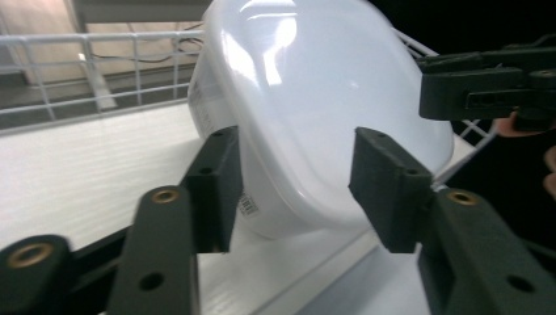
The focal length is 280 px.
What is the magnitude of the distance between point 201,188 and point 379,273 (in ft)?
1.209

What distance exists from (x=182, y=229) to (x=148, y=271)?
12 mm

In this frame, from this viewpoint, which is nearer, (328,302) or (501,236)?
(501,236)

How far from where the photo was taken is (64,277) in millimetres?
61

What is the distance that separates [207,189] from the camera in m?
0.085

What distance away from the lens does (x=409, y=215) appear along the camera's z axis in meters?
0.082

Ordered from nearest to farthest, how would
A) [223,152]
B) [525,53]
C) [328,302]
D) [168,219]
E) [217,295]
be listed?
[168,219], [223,152], [525,53], [217,295], [328,302]

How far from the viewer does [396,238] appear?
85mm

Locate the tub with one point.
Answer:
[308, 112]

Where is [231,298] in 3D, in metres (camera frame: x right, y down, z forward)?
(-0.048, 0.150, 0.299)

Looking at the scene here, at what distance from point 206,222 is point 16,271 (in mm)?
43

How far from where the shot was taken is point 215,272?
0.313 m

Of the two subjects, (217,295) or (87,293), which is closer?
(87,293)

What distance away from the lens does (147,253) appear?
60mm

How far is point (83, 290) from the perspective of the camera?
64 mm

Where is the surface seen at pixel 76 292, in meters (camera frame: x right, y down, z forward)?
(-0.045, 0.030, 0.063)

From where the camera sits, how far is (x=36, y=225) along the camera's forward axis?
0.296 m

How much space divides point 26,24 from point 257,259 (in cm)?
211.2
